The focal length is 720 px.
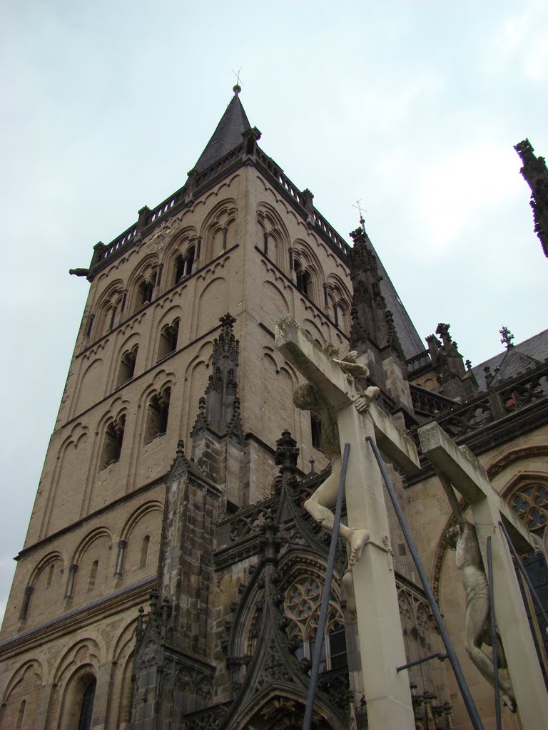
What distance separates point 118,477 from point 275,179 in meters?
13.6

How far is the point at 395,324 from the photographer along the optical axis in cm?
3422

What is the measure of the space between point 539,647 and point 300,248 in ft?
65.1

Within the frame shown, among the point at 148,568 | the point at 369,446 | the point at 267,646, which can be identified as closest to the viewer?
the point at 369,446

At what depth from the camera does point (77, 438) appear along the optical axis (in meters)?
22.9

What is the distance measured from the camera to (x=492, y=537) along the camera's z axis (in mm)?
5680

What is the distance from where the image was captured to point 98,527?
18875mm

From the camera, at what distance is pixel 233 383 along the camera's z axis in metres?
16.9

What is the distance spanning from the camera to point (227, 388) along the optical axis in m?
16.8

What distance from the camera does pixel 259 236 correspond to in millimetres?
24453

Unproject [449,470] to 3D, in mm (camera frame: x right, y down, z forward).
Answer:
(1403, 839, 5742)

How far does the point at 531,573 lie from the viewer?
9.56m

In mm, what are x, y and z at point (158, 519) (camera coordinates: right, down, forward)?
(-2793, 3744, 17453)

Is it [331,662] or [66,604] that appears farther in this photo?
[66,604]

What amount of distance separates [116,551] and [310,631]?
770 centimetres

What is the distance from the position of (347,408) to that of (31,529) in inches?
706

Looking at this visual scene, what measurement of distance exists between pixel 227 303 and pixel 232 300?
294mm

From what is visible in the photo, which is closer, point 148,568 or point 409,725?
point 409,725

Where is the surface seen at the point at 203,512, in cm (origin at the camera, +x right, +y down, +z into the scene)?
(-133, 280, 1367)

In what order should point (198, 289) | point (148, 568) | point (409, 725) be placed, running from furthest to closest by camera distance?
point (198, 289), point (148, 568), point (409, 725)

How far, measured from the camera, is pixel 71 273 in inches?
1203

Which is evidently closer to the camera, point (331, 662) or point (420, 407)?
point (331, 662)

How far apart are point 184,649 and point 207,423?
17.5ft
